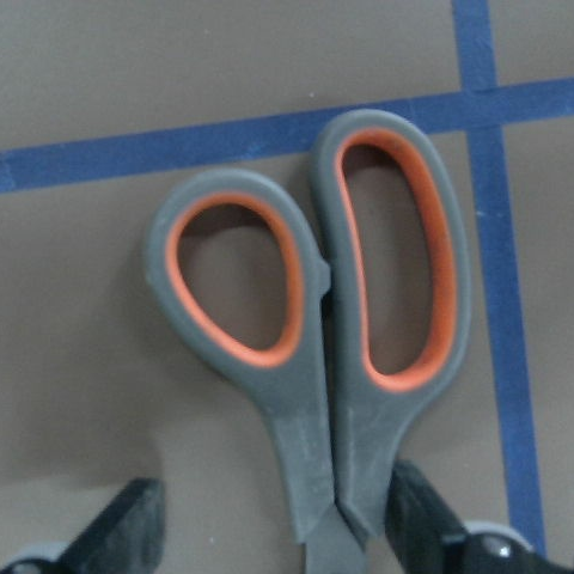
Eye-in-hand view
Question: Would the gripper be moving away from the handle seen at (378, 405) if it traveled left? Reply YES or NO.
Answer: YES

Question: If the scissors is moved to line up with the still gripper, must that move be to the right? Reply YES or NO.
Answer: NO

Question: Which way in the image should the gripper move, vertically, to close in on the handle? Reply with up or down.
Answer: up

